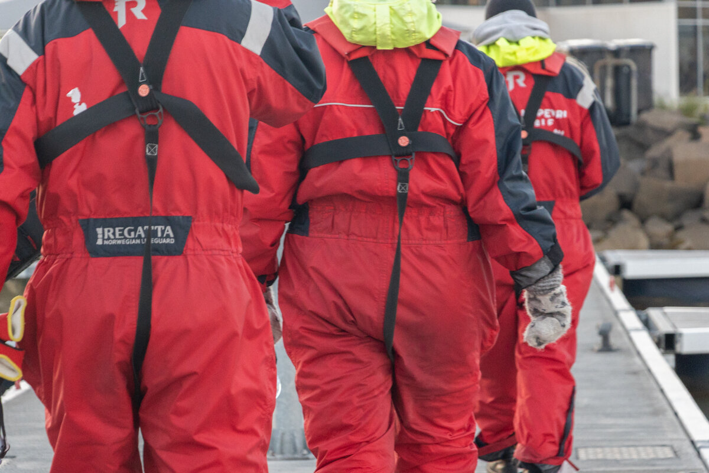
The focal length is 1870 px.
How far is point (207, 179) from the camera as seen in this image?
471cm

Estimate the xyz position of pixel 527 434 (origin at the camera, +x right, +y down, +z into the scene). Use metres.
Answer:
(0.76, 0.88, 8.29)

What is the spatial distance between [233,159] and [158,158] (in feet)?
0.80

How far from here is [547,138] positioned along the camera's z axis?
8.35 meters

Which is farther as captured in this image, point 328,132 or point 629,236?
point 629,236

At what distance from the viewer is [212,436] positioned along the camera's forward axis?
15.1ft

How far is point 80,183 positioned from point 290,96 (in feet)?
2.48

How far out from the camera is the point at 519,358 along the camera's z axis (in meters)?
8.41

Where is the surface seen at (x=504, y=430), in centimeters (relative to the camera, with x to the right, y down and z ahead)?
(70, 90, 876)

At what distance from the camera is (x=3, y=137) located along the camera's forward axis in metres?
4.51

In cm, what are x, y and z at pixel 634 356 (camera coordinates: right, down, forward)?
(198, 85, 1328)

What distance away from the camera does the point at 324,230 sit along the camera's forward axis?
20.6 ft

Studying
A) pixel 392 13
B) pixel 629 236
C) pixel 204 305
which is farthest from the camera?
pixel 629 236

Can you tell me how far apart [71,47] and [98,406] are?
2.94 feet

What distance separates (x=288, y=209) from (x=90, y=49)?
77.5 inches

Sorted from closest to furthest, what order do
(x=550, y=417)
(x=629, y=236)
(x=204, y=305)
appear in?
(x=204, y=305) → (x=550, y=417) → (x=629, y=236)

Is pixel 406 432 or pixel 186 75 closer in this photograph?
pixel 186 75

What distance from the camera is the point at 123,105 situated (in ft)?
15.2

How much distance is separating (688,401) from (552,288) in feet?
13.9

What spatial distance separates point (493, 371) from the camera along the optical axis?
8680mm

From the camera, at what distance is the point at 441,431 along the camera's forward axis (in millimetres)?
6379

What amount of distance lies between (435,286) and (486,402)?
2.68 metres

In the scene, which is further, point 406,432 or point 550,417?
point 550,417
